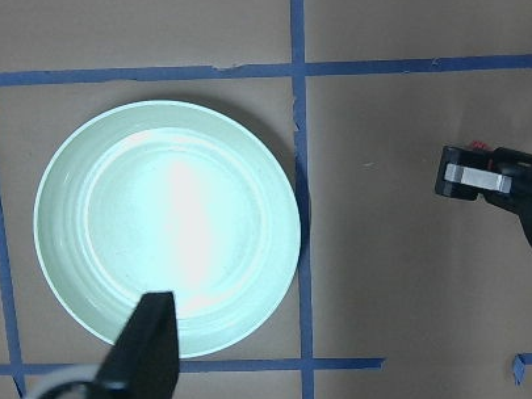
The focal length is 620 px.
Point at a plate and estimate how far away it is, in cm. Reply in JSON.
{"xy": [163, 197], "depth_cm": 46.5}
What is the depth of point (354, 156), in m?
0.46
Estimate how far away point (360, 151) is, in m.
0.46
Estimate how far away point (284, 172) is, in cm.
46.5
